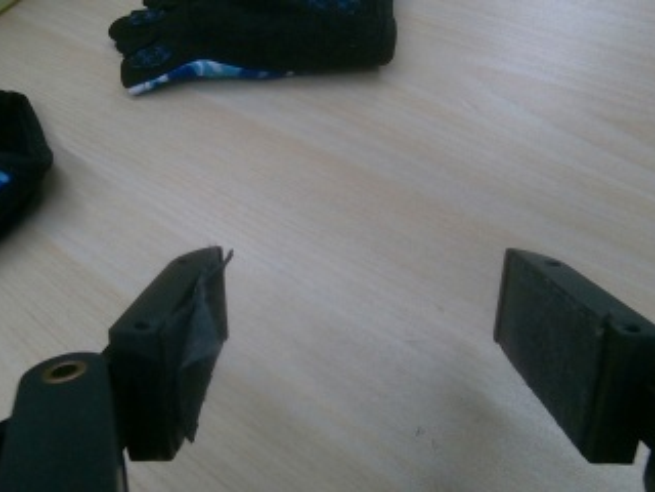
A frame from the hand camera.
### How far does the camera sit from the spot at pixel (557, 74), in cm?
18.1 cm from the camera.

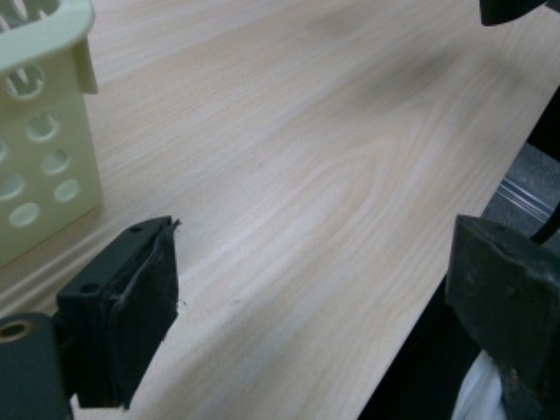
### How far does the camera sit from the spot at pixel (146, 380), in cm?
12.2 cm from the camera.

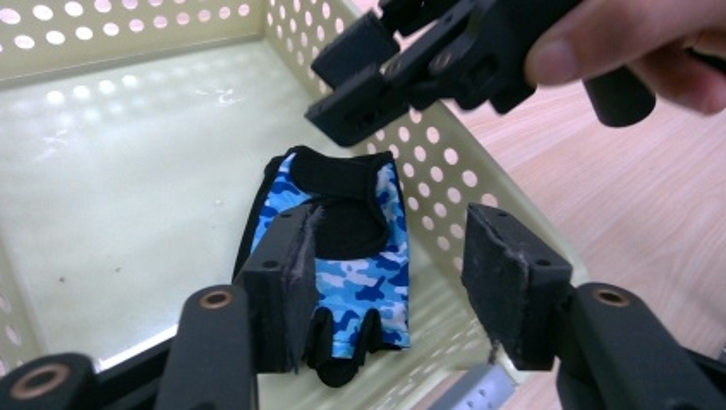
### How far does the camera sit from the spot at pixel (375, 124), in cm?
15.2 cm from the camera.

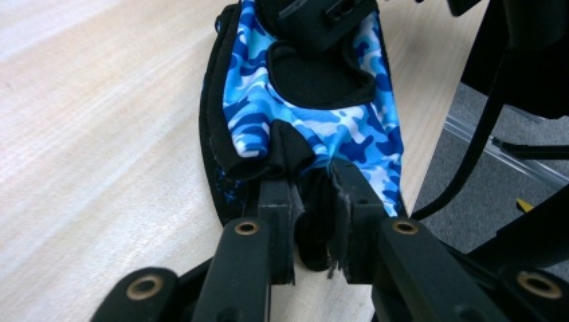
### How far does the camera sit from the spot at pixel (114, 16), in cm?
15.7 cm from the camera.

